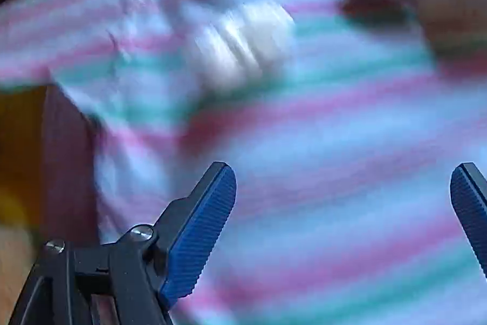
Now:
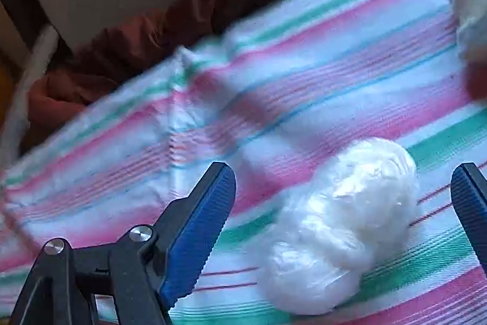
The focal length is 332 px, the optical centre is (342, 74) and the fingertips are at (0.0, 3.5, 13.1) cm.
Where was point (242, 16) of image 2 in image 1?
out of view
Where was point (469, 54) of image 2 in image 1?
out of view
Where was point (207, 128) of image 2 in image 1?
[159, 0]
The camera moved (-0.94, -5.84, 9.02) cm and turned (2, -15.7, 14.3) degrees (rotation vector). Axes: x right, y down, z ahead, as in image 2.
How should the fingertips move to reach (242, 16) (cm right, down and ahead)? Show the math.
Same point in image 1: out of view, so can't triangulate
Depth by eye: about 26.8 cm
Right of the camera: about -8.4 cm
Down from the camera: about -4.9 cm
From the fingertips = (right, down, depth) - fingertips = (-8.4, -4.9, 26.8) - (0.0, 3.5, 13.1) = (-8.4, -8.4, 13.7) cm
Between the fingers? no
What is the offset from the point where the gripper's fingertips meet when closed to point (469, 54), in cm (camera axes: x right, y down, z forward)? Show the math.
Same point in image 1: out of view, so can't triangulate
Depth by eye: about 15.9 cm
Right of the camera: about 6.4 cm
Down from the camera: about -1.0 cm
From the fingertips = (right, down, depth) - fingertips = (6.4, -1.0, 15.9) - (0.0, 3.5, 13.1) = (6.4, -4.5, 2.8) cm
Between the fingers? no
